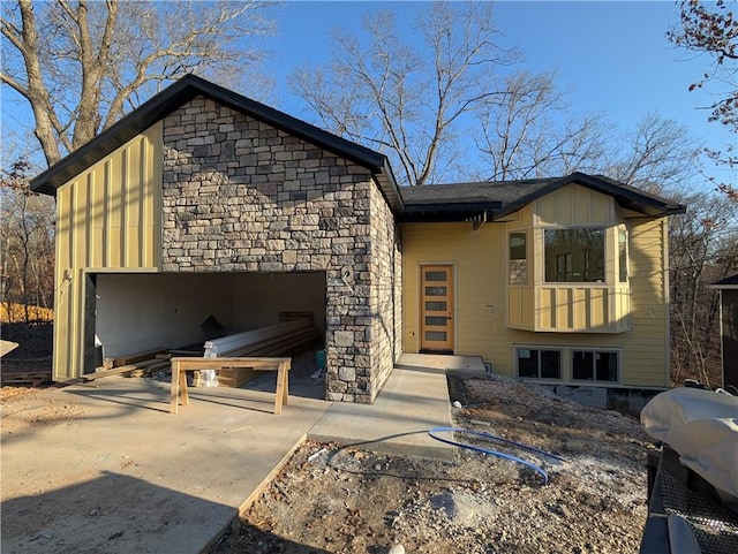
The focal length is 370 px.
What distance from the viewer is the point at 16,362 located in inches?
350

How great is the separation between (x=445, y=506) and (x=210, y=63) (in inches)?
632

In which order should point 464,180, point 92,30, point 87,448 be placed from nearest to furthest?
point 87,448 → point 92,30 → point 464,180

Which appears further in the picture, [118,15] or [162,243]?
[118,15]

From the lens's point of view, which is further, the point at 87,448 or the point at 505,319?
the point at 505,319

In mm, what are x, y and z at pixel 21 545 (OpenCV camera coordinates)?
(-2198, 1698, 2309)

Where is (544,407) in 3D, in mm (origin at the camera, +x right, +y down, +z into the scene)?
(2810, 2082, 5836)

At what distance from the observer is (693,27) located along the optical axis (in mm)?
8328

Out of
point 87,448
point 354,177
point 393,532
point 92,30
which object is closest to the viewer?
point 393,532

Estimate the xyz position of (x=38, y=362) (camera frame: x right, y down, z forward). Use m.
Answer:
(-8.08, 2.09, 8.93)

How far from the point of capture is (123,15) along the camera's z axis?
12148 millimetres

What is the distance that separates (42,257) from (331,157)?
645 inches

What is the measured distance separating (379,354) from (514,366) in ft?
13.5

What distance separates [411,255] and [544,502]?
6.30 m

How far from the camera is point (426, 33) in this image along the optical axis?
58.2 feet

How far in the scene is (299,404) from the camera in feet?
17.1

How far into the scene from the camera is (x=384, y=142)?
19.0 metres

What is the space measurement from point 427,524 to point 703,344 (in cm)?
1428

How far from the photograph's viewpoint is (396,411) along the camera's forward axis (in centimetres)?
488

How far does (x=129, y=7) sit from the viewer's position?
12.2 m

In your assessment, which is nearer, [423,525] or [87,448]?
[423,525]

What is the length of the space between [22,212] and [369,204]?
15898 mm

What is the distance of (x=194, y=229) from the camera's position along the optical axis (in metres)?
5.88
